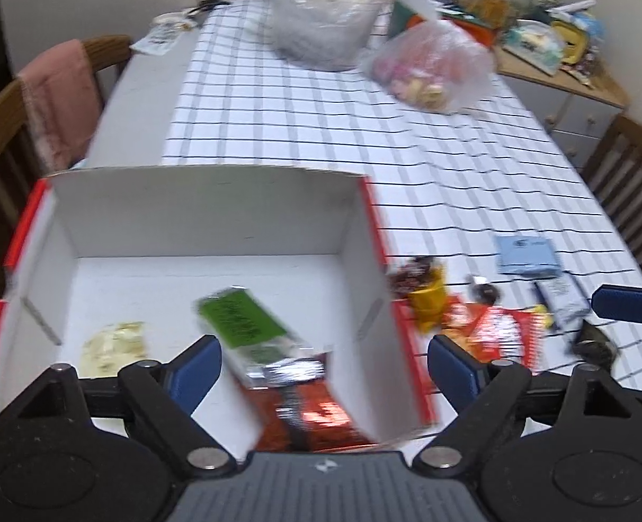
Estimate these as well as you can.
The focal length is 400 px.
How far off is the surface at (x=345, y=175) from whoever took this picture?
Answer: ~32.0 cm
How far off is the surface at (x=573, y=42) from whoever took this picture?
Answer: ~90.3 cm
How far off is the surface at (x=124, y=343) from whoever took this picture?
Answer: ~26.3 cm
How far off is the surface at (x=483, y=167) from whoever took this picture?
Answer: ~55.4 cm
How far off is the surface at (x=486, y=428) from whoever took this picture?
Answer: ~6.9 cm
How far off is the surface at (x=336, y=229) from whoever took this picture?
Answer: ~37.3 cm
